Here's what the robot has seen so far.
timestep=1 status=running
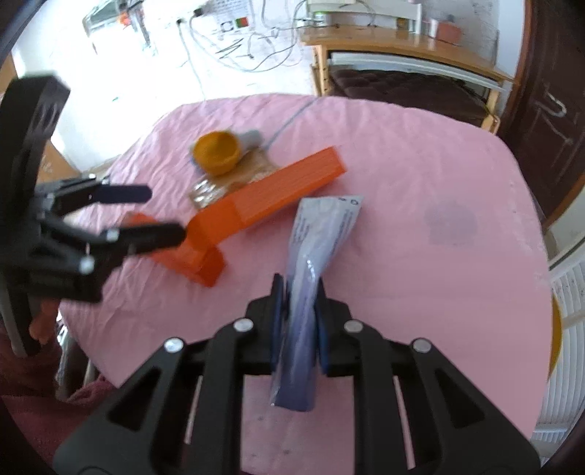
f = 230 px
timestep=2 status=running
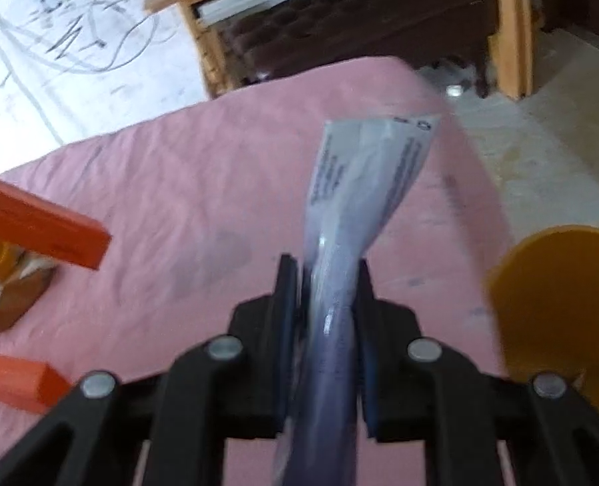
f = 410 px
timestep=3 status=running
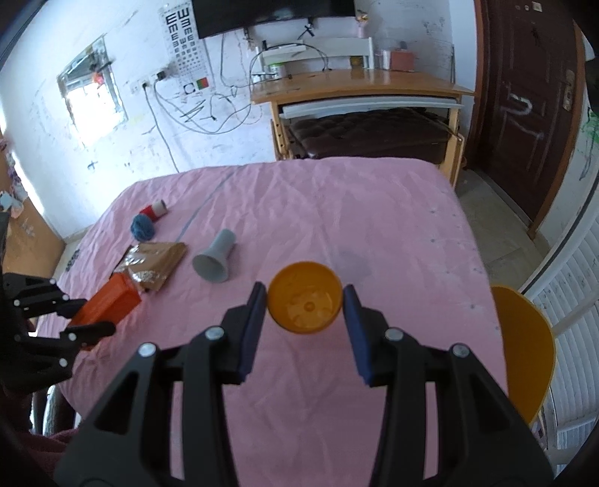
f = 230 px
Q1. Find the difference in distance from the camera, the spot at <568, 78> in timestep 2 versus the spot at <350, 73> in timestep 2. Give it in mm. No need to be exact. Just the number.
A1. 964

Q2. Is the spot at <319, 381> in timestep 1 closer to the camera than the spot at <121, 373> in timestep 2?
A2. Yes.

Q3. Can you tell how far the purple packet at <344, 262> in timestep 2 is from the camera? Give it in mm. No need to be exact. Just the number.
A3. 107

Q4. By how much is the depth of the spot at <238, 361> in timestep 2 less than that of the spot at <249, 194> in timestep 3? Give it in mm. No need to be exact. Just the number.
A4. 196

